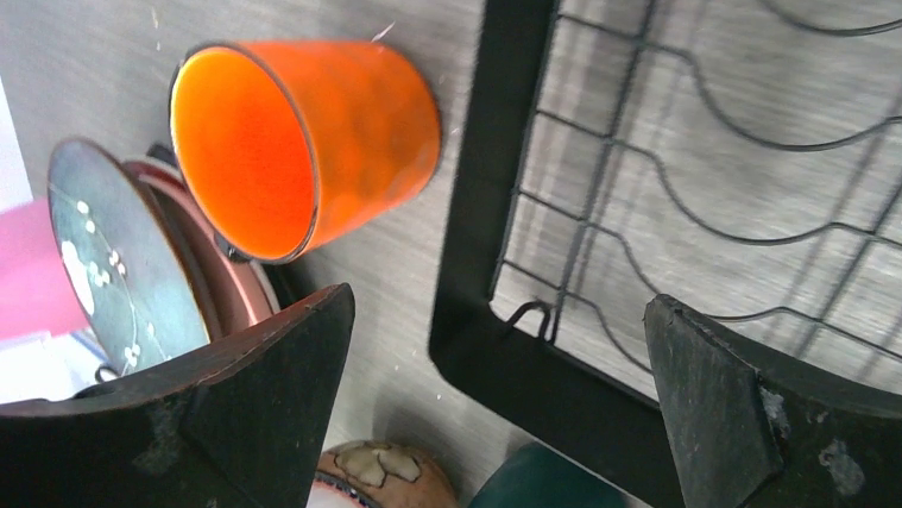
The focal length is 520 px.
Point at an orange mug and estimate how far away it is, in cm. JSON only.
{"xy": [306, 127], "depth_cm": 17.9}
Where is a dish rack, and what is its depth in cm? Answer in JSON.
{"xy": [736, 104], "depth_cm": 18.7}
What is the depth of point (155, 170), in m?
0.313
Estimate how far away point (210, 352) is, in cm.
9.3
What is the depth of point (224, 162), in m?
0.229
